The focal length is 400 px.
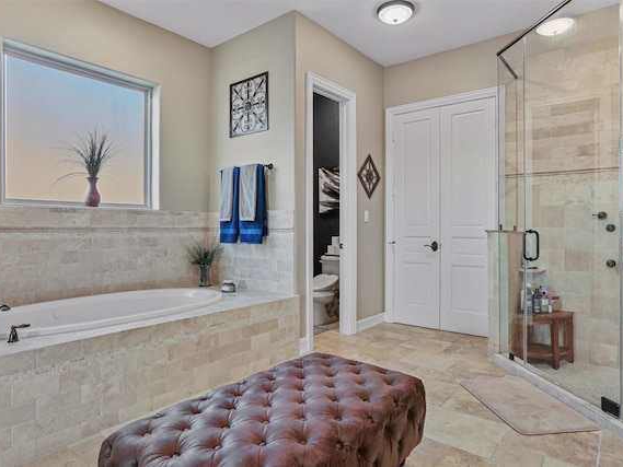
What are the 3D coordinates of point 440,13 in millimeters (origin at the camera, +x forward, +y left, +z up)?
(3270, -1077, 1831)

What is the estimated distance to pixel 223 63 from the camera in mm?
3907

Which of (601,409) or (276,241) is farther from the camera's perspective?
(276,241)

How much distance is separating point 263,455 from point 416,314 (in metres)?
3.30

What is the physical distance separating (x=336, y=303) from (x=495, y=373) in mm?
2060

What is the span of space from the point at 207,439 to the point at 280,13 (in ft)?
10.7

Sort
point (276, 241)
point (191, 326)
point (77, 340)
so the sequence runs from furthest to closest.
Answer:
point (276, 241), point (191, 326), point (77, 340)

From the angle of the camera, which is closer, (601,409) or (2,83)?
(601,409)

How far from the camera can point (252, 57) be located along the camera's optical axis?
11.9 ft

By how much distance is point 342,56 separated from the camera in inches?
150

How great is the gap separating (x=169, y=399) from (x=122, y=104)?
2.52 m

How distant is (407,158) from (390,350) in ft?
6.68

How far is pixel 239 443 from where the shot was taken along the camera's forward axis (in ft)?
3.94

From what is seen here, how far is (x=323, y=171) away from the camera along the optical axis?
206 inches

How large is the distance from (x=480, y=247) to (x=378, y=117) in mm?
1752

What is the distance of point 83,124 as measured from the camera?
3.24 meters

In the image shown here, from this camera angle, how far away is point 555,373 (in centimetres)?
266

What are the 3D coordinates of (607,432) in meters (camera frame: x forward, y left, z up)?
(2.02, -1.53, -1.03)

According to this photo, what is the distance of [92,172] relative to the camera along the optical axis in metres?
3.24

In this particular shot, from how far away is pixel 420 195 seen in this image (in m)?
4.13

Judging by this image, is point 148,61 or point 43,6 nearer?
point 43,6

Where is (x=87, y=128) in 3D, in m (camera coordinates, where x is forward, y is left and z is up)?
(3.26, 1.82, 0.85)

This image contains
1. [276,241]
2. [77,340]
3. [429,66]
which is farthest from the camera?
[429,66]
